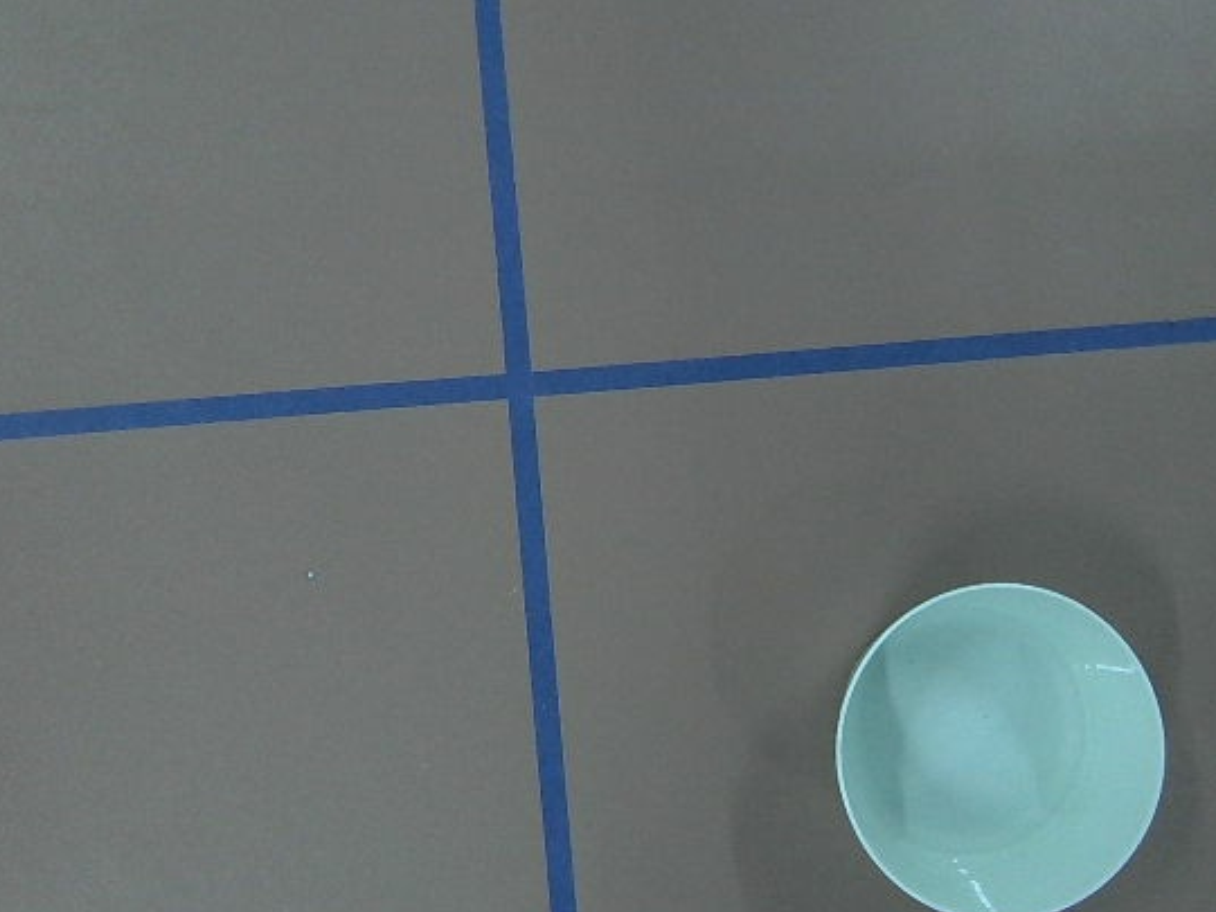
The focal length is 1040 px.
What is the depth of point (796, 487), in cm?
42.0
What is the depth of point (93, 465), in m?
0.404
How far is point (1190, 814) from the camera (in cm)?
42.3
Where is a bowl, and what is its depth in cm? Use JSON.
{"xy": [1000, 726], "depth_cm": 41.8}
